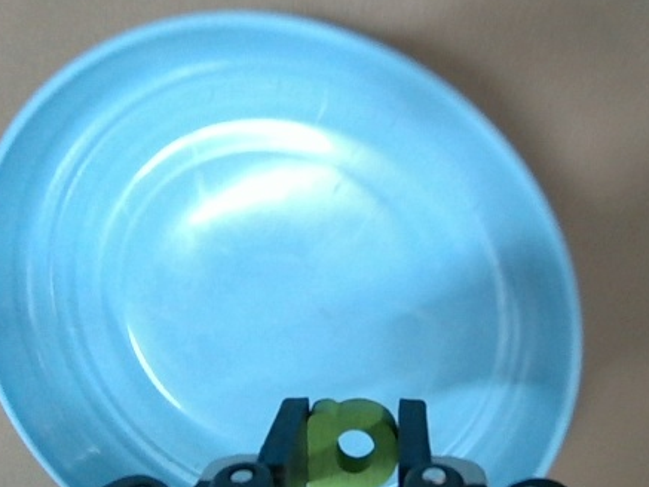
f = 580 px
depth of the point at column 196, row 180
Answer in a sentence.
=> The range from the camera to the point at column 196, row 180 is 197 millimeters.
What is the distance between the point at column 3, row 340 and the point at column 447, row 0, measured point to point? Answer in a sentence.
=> The 3D distance between the point at column 3, row 340 and the point at column 447, row 0 comes to 187 millimeters.
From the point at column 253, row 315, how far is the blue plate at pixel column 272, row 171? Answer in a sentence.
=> The distance from the point at column 253, row 315 to the blue plate at pixel column 272, row 171 is 52 millimeters.
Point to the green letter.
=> column 348, row 453
